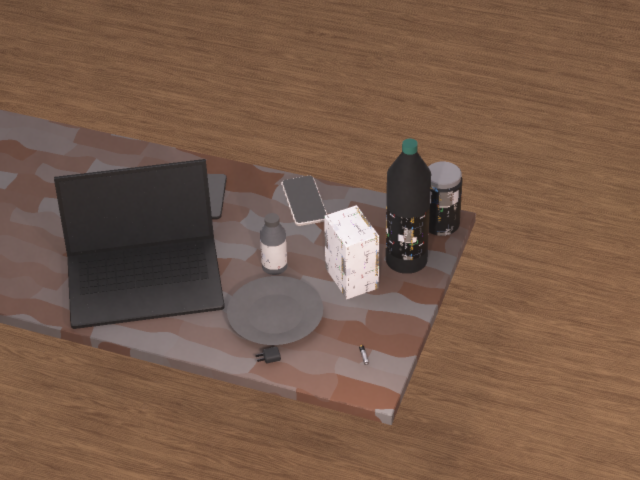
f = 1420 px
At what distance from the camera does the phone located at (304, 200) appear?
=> Roughly 3.10 m from the viewpoint.
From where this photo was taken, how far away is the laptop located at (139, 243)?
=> That's 2.99 m.
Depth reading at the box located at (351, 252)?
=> Around 2.80 m.
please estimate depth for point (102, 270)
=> 2.94 m from the camera.
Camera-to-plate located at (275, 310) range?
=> Approximately 2.86 m.
